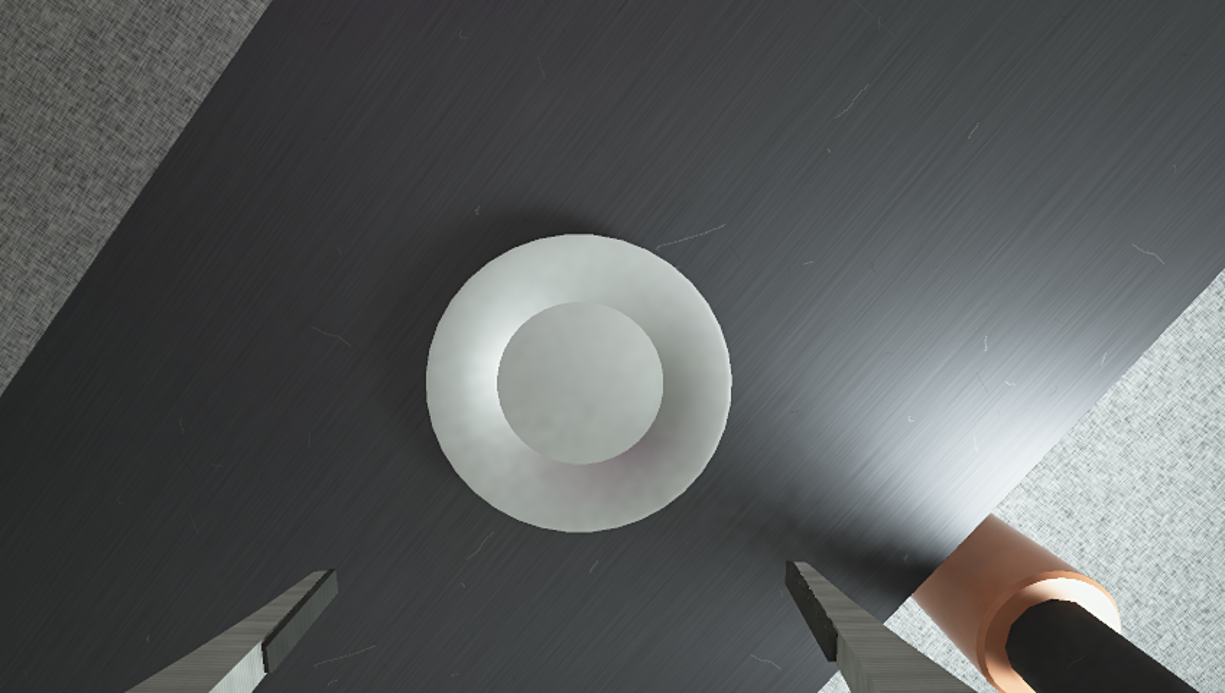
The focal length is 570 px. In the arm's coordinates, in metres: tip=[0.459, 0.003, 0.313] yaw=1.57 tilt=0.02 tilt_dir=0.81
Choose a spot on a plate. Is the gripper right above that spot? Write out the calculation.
Plate: pixel (578, 383)
Where the gripper would land: (585, 364)
Gap right in the image ≈ -0.004 m
Gap up in the image ≈ -0.011 m
Image right, in the arm's axes = (cos(yaw), sin(yaw)) = (cos(1.57), sin(1.57)) = (0.001, 1.000)
Image up, in the arm's axes = (-sin(yaw), cos(yaw)) = (-1.000, 0.001)
Move = gap right × image right + gap up × image up = -0.004 × (0.001, 1.000) + (-0.011) × (-1.000, 0.001) = (0.011, -0.004) m
Goal = tip + move = (0.459, 0.003) + (0.011, -0.004) = (0.470, -0.001) m
Distance to move = √(0.011² + (-0.004)²) = 0.012 m
Lined up (within 0.02 m)? 0.012 < 0.02, so yes
